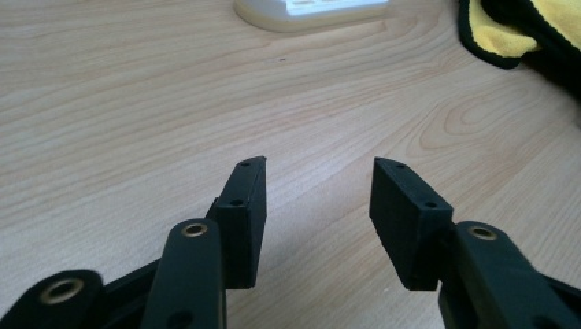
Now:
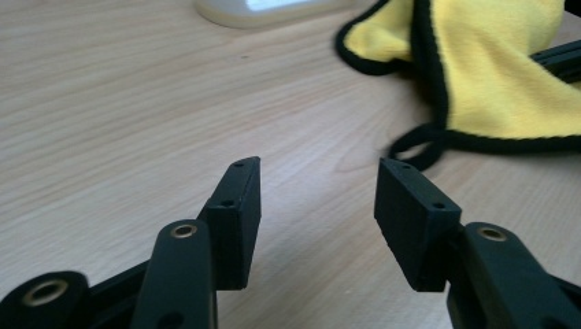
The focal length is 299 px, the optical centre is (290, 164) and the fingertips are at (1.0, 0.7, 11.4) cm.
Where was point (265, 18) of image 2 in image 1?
[301, 23]
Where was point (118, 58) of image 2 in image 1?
[164, 54]
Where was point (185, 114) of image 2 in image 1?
[229, 111]
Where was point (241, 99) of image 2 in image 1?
[281, 100]
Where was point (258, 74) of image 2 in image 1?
[296, 77]
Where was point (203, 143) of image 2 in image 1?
[246, 139]
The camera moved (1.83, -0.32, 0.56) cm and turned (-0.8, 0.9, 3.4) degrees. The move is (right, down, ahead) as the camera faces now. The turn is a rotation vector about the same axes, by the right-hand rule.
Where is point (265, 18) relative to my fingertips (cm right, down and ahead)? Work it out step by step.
Same point in image 1: (301, 23)
Lens distortion: small
Corrected for the turn = (301, 23) rotated by (0.8, -0.9, -3.4) degrees = (288, 18)
Disparity in x = 288 - 265 = 23 px
Pixels from centre = 288 - 290 = -2 px
Depth = (focal length * move right - pixels from centre * move ahead) / disparity = (299 * 1.83 - (-2) * 0.56) / 23 = (547.17 - (-1.12)) / 23 = 548.29 / 23 = 23.8 cm
Right of the camera ≈ -2.1 cm
Down from the camera ≈ -11.8 cm
Offset = (right, down, depth) - fingertips = (-2.1, -11.8, 23.8) - (1.0, 0.7, 11.4) = (-3.1, -12.5, 12.4) cm
Would the fingertips close on that exact spot? no
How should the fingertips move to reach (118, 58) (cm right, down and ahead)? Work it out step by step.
Same point in image 1: (164, 54)
Lens distortion: small
Corrected for the turn = (164, 54) rotated by (0.8, -0.9, -3.4) degrees = (151, 56)
Disparity in x = 151 - 118 = 33 px
Pixels from centre = 151 - 290 = -139 px
Depth = (focal length * move right - pixels from centre * move ahead) / disparity = (299 * 1.83 - (-139) * 0.56) / 33 = (547.17 - (-77.84)) / 33 = 625.01 / 33 = 18.9 cm
Right of the camera ≈ -11.0 cm
Down from the camera ≈ -6.8 cm
Offset = (right, down, depth) - fingertips = (-11.0, -6.8, 18.9) - (1.0, 0.7, 11.4) = (-12.0, -7.5, 7.5) cm
Would the fingertips close on that exact spot? no
